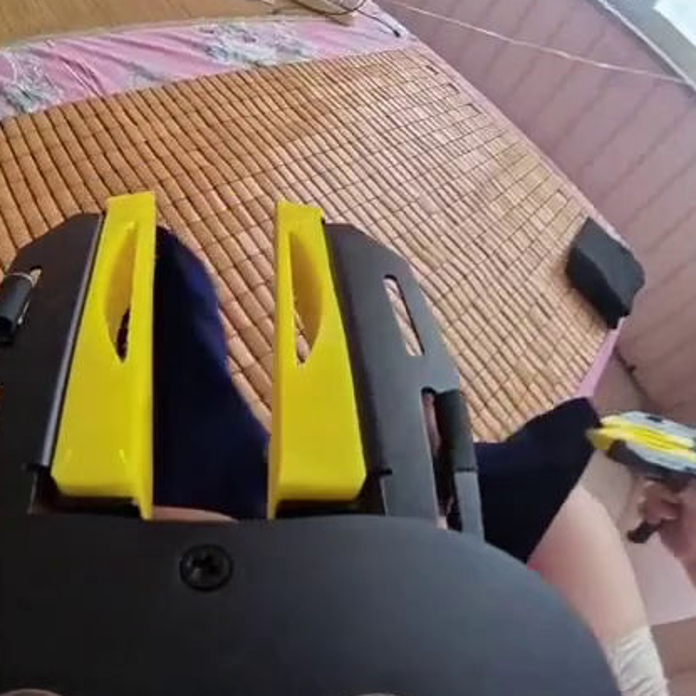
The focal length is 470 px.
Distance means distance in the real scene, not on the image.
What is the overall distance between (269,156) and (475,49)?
4.620ft

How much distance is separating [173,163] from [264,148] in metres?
0.169

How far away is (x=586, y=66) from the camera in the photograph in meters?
1.437

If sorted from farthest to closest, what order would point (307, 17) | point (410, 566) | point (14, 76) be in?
point (307, 17) > point (14, 76) > point (410, 566)

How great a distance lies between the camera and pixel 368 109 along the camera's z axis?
2.997 feet

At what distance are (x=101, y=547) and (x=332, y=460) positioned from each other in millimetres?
36

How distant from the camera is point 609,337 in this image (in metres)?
0.943

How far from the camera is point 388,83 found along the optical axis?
1.010 metres

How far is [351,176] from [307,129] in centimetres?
12.5

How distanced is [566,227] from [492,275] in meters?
0.375

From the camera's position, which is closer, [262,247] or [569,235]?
[262,247]

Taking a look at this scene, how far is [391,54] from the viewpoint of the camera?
43.31 inches

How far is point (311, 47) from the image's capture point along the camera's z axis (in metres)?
0.937

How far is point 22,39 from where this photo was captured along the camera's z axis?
55.6 centimetres

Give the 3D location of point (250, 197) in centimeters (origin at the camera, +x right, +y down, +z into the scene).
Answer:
(-14.0, -22.0, 65.7)

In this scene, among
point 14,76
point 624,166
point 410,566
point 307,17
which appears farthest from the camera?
point 624,166

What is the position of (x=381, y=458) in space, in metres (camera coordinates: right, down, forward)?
(0.006, 0.018, 0.076)

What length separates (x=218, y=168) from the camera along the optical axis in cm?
64.9

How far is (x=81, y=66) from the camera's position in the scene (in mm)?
599

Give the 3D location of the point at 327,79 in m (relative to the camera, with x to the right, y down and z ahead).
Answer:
(-0.023, -0.567, 0.901)

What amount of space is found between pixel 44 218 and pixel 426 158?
2.432 ft

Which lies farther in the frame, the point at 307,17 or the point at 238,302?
the point at 307,17

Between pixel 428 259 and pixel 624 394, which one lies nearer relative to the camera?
pixel 428 259
